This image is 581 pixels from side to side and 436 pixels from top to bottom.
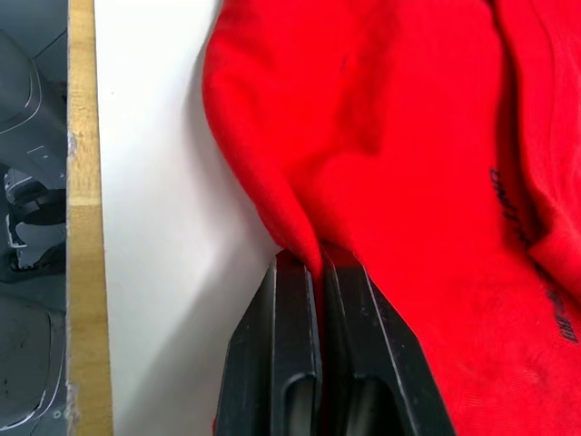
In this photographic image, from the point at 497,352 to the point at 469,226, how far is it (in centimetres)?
4.0

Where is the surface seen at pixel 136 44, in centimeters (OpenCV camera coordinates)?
(-5.1, -5.6, 11.6)

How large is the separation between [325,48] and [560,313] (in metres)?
0.119

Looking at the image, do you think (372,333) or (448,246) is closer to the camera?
(372,333)

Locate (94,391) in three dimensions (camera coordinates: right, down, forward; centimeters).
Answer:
(-4.5, 4.1, 8.1)

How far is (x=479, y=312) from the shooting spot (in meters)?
0.107

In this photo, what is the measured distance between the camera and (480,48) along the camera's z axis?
0.151 meters

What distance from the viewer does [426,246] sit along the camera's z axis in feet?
0.362

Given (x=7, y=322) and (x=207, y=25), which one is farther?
(x=7, y=322)

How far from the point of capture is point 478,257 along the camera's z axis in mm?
117

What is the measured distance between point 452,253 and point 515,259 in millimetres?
27

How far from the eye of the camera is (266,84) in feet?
0.348

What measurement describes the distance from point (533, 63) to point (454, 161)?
0.068 metres

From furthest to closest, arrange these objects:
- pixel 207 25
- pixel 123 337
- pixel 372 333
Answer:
pixel 207 25, pixel 123 337, pixel 372 333

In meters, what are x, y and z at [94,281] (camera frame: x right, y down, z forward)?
(-0.050, 0.017, 0.089)

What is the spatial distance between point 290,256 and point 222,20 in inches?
3.29

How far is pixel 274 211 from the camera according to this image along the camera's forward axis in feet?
0.283

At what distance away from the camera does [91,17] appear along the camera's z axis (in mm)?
115

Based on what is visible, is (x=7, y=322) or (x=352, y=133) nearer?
(x=352, y=133)

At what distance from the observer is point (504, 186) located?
0.132 meters

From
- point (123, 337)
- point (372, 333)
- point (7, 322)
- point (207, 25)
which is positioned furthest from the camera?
point (7, 322)

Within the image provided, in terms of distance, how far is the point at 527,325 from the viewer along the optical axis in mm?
111

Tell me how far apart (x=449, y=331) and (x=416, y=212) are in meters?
0.037
